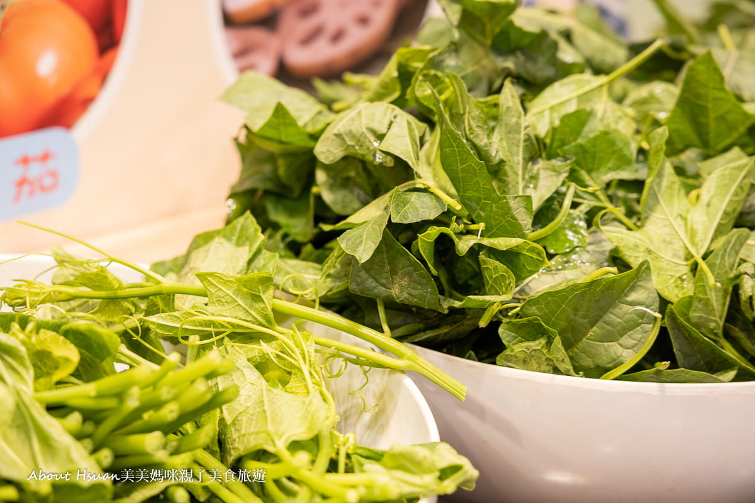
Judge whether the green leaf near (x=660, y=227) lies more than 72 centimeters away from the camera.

no

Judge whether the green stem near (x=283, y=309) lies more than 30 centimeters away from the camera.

yes

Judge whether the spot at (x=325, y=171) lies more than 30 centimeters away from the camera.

yes

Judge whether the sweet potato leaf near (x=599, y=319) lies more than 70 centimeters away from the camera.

no

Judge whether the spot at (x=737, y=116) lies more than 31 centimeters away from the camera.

yes

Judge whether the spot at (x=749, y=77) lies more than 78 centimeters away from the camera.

no

